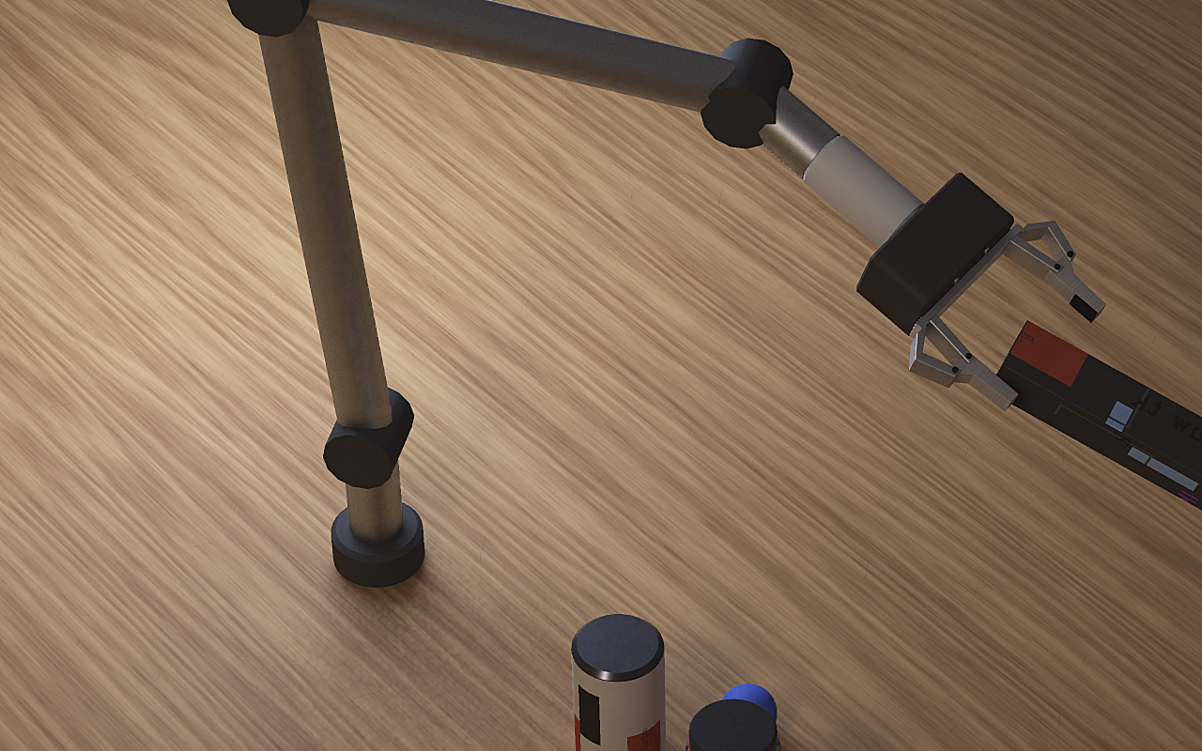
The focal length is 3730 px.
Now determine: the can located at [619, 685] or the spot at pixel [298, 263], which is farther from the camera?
spot at pixel [298, 263]

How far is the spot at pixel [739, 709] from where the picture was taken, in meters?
2.56

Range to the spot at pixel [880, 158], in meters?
3.24

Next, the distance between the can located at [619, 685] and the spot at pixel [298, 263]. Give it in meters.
0.67

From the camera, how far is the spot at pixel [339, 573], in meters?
2.87

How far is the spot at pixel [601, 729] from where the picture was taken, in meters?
2.66

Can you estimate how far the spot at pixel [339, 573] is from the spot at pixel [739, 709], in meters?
0.44

